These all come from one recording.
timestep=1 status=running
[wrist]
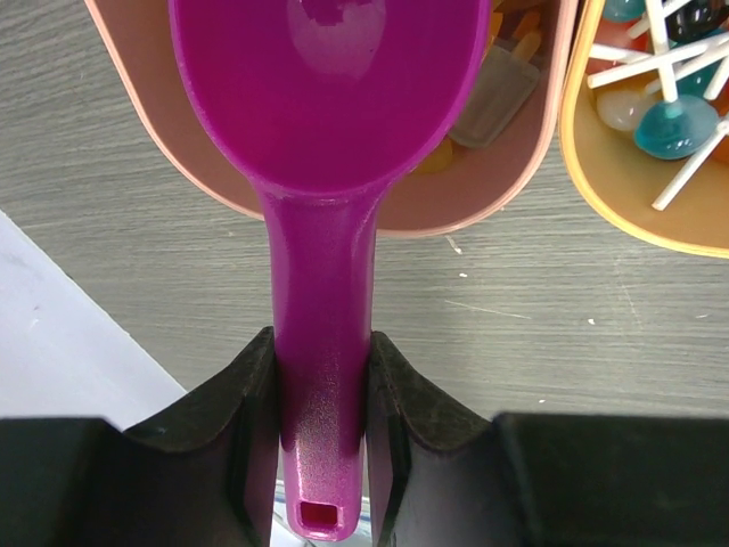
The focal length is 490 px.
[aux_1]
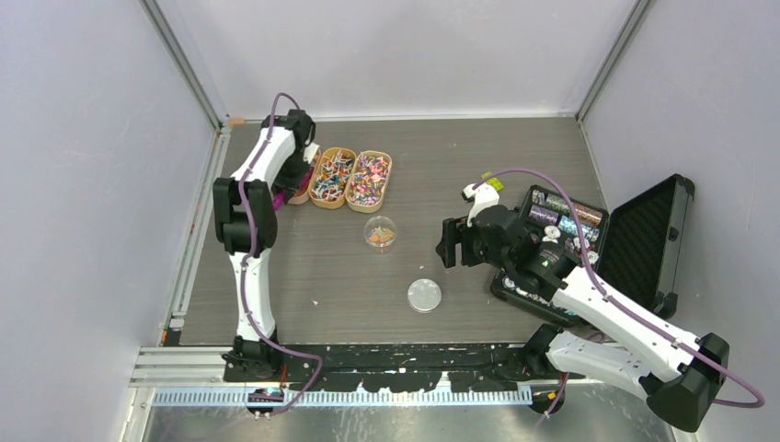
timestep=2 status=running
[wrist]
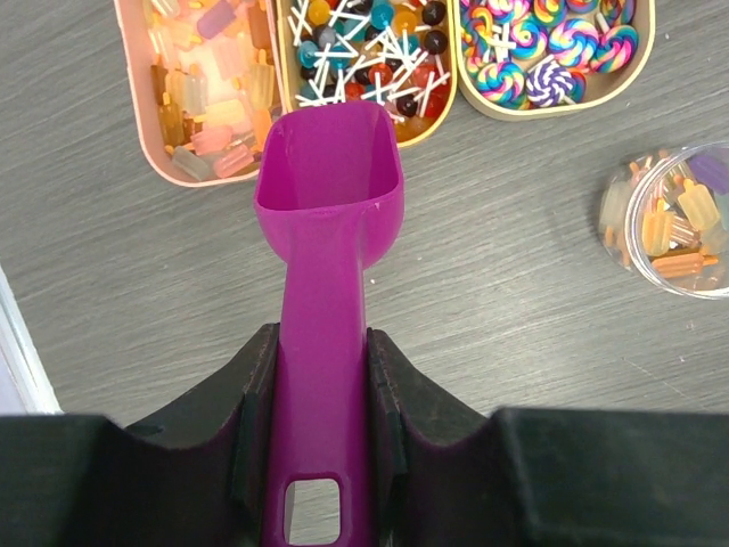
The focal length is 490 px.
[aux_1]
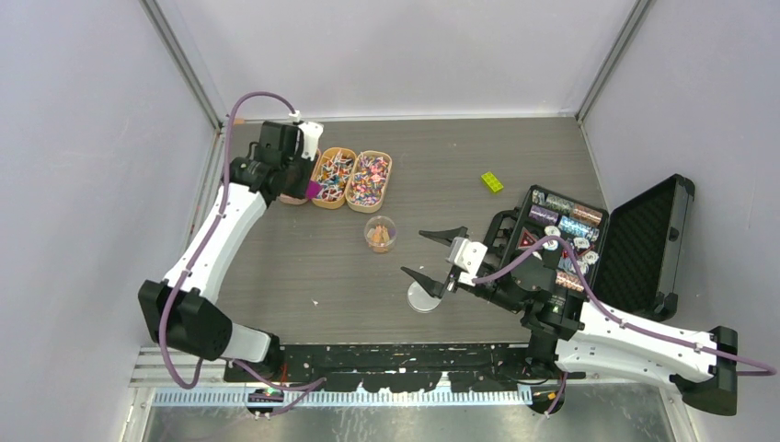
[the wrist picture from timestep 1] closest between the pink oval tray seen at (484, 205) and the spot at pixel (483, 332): the pink oval tray seen at (484, 205)
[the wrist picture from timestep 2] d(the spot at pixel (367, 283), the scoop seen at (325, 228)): 8.2 inches
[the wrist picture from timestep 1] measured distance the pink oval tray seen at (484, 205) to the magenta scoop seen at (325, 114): 1.9 inches
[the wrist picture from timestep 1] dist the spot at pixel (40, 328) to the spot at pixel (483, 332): 13.2 inches
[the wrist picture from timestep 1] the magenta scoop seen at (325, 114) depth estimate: 3.7 inches
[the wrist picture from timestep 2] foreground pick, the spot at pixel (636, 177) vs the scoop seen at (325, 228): the scoop seen at (325, 228)
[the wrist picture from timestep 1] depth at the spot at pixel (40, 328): 14.4 inches
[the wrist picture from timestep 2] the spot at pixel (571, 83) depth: 11.9 inches
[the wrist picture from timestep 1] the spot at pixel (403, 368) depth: 4.2 inches
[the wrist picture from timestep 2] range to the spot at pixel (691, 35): 12.1 inches
